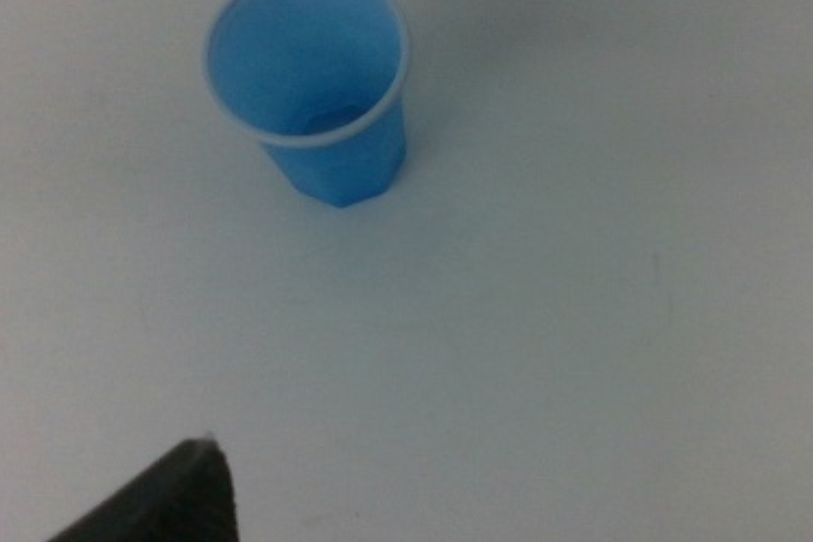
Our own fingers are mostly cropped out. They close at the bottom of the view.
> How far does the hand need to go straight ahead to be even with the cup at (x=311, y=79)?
11.9 inches
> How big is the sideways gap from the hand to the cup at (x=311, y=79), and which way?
3.0 inches left
